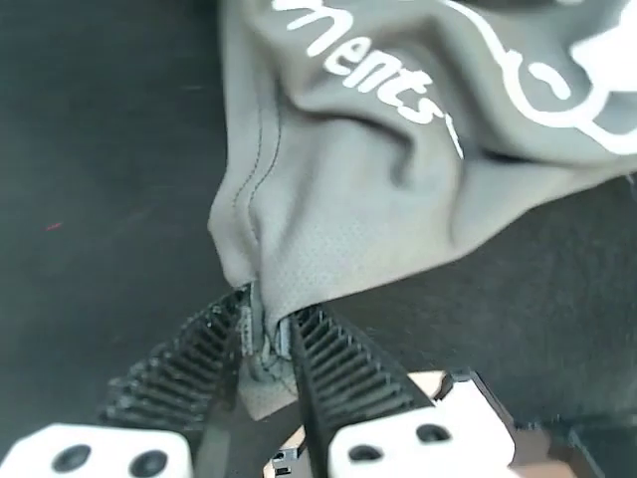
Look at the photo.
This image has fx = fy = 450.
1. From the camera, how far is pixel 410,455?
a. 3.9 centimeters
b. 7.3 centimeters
b
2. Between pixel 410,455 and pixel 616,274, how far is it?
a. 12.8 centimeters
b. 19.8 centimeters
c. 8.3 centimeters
b
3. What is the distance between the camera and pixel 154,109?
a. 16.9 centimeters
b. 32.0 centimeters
a
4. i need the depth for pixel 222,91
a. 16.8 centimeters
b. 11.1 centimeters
a
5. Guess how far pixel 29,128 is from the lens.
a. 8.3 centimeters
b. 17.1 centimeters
b
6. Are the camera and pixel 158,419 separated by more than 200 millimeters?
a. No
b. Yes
a
